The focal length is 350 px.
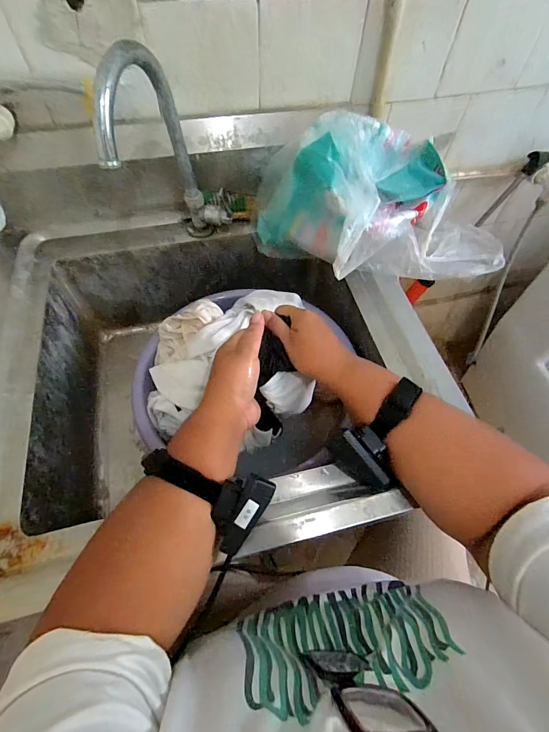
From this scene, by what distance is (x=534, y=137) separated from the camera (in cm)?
71.9

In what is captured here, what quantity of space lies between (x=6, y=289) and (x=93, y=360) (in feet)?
0.593

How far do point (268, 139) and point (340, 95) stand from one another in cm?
13.9

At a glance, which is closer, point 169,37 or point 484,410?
point 169,37

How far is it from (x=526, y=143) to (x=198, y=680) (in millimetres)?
1014

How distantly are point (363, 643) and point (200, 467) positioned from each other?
219 millimetres

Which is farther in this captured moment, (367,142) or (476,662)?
(367,142)

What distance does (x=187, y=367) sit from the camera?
0.489m

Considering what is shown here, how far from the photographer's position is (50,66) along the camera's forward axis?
0.463 meters

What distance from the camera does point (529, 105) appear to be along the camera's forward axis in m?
0.657

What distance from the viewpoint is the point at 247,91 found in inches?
20.86

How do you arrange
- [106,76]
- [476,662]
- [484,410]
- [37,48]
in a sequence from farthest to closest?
[484,410] → [37,48] → [106,76] → [476,662]

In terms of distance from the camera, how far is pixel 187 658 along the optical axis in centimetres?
29.7

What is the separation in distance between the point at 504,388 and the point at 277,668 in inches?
42.56

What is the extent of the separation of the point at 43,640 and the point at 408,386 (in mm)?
359

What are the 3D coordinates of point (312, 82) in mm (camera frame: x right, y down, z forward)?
(59, -441, 546)

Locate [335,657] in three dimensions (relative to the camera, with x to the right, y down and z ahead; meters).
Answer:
(0.052, 0.249, 0.300)

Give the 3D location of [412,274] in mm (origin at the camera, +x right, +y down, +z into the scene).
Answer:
(214, -141, 543)

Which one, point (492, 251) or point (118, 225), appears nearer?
point (492, 251)

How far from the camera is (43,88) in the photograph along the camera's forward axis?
0.478m

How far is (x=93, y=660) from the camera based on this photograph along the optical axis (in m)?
0.227

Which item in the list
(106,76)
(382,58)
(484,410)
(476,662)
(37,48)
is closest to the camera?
(476,662)

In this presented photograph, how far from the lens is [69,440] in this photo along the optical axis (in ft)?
1.694
